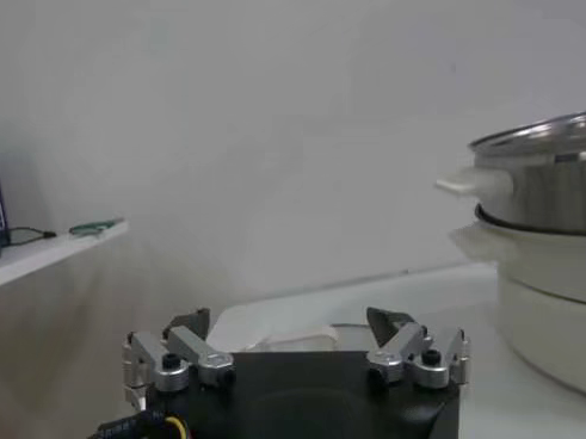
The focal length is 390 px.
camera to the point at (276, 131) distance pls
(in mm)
I'd estimate 687 millimetres.
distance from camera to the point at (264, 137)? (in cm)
Roughly 69 centimetres.
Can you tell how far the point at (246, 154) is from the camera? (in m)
That's 0.70 metres.
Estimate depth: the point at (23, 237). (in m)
0.74 metres or so.
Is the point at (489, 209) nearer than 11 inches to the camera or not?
Nope
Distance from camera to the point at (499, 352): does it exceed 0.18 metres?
Yep
